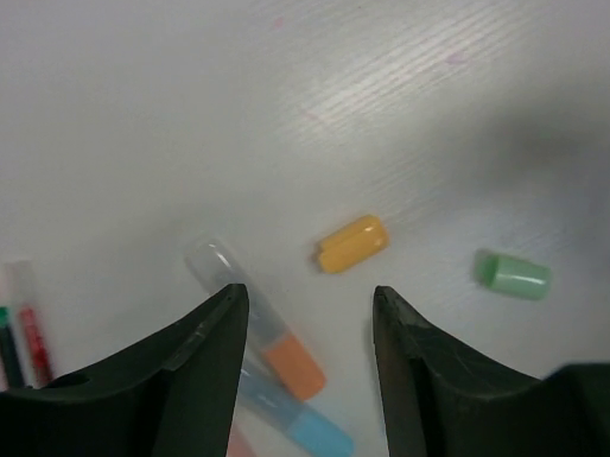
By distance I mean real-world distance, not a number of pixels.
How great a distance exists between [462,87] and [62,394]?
281 millimetres

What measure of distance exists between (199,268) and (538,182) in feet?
0.734

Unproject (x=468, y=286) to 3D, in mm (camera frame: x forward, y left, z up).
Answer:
(302, -108, -39)

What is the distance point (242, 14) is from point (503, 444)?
0.906 feet

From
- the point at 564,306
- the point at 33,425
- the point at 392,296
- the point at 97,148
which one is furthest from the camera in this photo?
the point at 564,306

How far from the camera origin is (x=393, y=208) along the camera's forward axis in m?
0.292

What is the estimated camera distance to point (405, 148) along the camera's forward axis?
0.945 feet

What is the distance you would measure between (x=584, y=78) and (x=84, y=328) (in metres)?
0.352

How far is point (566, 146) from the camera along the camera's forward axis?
0.965ft

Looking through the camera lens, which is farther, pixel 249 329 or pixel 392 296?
pixel 249 329

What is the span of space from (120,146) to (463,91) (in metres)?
0.210

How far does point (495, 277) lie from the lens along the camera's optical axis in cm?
28.9

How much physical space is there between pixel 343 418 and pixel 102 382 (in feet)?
0.866

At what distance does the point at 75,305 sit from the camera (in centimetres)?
28.7

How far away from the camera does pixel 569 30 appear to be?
28.5cm

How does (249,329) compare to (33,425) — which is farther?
(249,329)

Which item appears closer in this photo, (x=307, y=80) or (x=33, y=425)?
(x=33, y=425)

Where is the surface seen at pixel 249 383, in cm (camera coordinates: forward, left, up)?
(29.3, 3.5, -9.9)

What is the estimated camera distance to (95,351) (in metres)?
0.291

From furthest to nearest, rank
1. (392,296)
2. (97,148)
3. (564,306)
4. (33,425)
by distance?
(564,306) → (97,148) → (392,296) → (33,425)

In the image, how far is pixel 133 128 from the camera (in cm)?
27.7

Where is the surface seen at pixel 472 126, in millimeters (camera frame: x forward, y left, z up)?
(289, -106, 64)

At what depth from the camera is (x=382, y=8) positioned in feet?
0.909
